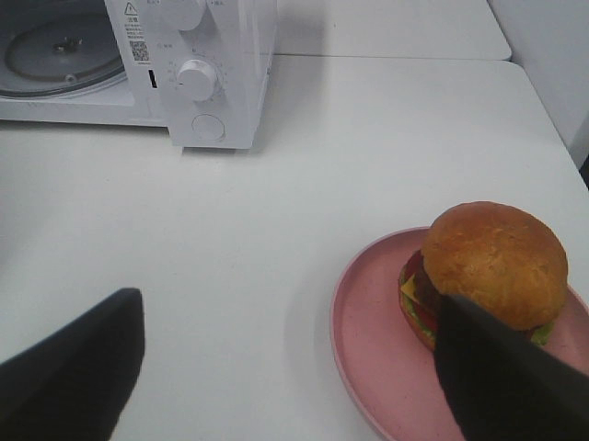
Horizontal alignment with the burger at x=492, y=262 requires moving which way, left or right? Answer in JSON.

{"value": "right"}

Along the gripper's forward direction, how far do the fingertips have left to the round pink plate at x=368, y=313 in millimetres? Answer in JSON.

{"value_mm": 209}

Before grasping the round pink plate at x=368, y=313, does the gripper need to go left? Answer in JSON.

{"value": false}

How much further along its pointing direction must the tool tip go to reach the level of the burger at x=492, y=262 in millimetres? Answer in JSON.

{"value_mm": 131}

